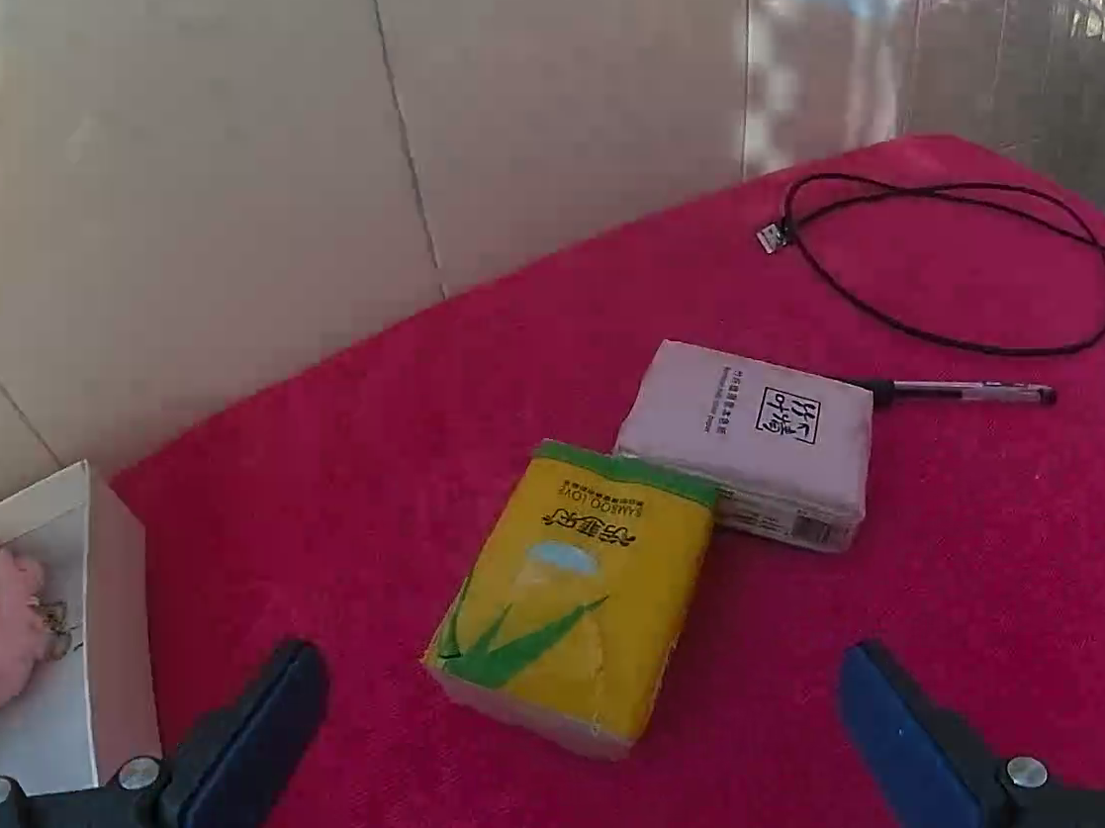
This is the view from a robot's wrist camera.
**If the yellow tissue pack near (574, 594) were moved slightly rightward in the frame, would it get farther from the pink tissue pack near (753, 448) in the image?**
no

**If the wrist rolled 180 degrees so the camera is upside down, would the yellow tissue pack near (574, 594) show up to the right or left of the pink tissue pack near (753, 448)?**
right

